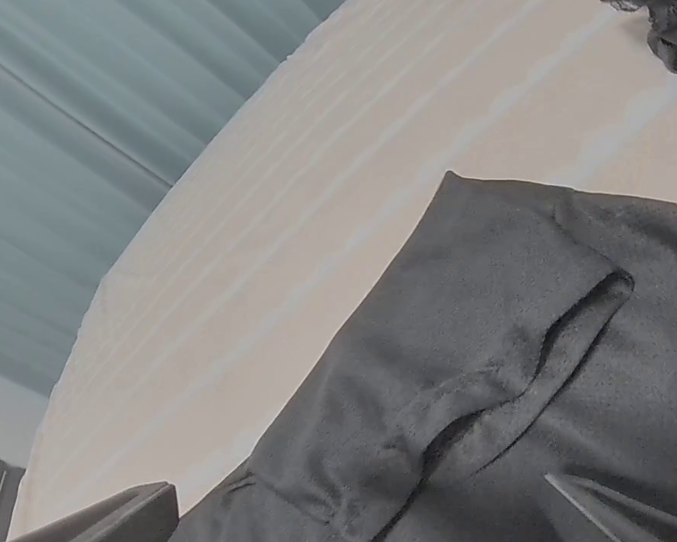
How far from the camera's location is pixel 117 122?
4.079 ft

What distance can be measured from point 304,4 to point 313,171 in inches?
43.31

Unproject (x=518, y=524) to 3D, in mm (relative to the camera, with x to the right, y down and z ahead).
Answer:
(48, 68, 89)

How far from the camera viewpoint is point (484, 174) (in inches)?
7.24

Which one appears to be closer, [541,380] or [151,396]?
[541,380]

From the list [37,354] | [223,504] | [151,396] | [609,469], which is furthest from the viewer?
[37,354]

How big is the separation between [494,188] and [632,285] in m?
0.072

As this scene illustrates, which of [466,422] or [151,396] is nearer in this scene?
[466,422]

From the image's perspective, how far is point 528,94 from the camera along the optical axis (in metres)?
0.192

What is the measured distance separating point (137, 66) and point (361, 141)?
1.228 m

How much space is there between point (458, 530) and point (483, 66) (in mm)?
260

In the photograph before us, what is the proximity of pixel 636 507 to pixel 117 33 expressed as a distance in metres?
1.516

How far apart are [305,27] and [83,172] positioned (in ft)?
3.113

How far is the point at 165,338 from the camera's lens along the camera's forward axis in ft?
1.302

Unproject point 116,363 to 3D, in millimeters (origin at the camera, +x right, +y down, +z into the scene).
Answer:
(-313, 127, 508)

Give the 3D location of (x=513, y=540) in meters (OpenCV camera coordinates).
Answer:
(0.047, 0.072, 0.088)

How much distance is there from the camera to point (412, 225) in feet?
0.661

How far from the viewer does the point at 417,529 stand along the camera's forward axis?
0.356 feet

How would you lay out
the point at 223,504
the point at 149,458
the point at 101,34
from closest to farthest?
the point at 223,504, the point at 149,458, the point at 101,34

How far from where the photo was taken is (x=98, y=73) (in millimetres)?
1135

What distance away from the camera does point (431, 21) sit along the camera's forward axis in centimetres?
35.9

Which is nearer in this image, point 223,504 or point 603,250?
point 603,250

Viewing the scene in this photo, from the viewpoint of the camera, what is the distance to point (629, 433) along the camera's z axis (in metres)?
0.081
